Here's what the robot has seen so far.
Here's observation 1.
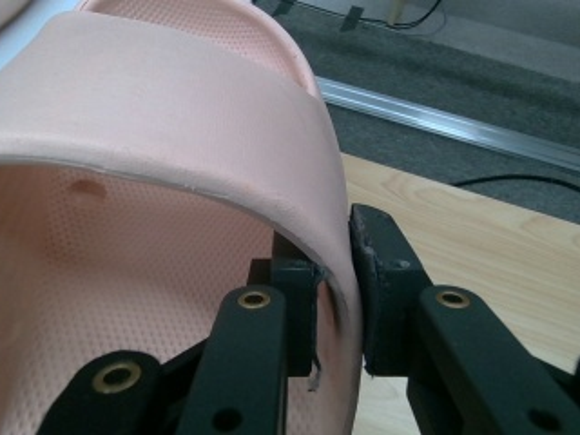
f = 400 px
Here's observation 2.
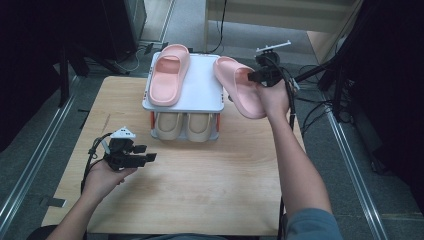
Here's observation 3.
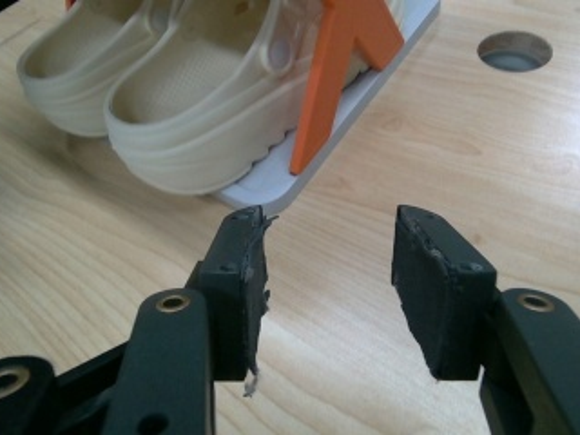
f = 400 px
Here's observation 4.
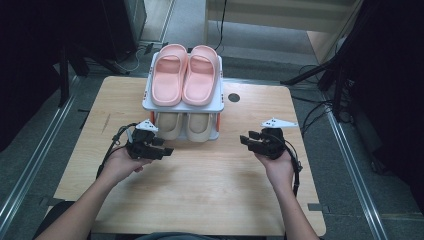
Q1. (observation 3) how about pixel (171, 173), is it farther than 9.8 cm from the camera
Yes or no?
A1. yes

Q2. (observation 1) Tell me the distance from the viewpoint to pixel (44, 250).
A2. About 15.1 cm.

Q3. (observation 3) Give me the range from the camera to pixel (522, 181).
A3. About 22.1 cm from the camera.

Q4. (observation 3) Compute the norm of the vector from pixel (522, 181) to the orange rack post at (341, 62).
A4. My estimate is 12.4 cm.

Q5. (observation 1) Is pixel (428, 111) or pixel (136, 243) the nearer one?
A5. Pixel (136, 243).

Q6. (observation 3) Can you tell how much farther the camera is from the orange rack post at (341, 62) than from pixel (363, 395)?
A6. Estimated 4.8 cm.

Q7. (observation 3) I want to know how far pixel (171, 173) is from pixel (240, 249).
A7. I'd say 15.2 cm.

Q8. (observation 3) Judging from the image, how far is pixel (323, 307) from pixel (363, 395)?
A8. I'd say 4.6 cm.

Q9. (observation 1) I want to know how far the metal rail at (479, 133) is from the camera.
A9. It's roughly 117.2 cm from the lens.

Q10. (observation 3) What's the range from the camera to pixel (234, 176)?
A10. 23.7 cm, roughly.

